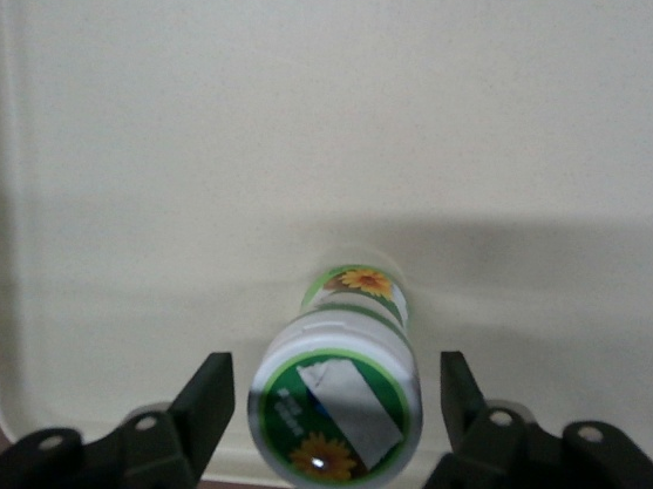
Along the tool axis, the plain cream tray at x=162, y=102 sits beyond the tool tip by 0.07 metres.
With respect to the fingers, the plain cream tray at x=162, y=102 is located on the left.
